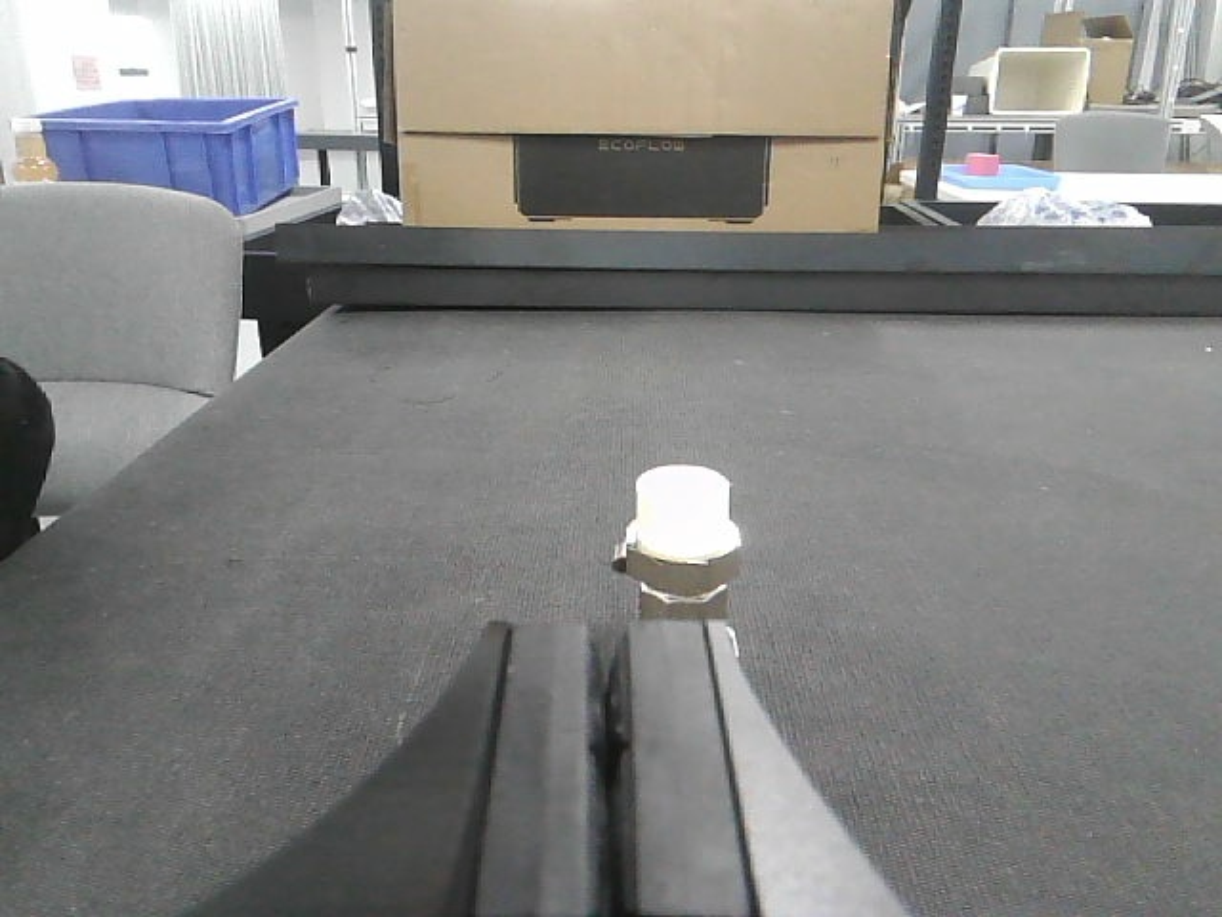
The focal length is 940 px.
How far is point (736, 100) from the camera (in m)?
0.84
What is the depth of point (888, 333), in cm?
83.1
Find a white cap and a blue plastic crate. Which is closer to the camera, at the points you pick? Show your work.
White cap: pixel (684, 547), depth ≈ 31.1 cm
Blue plastic crate: pixel (163, 144), depth ≈ 132.6 cm
Comparison: 31.1 < 132.6
Answer: white cap
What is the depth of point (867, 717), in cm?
35.5
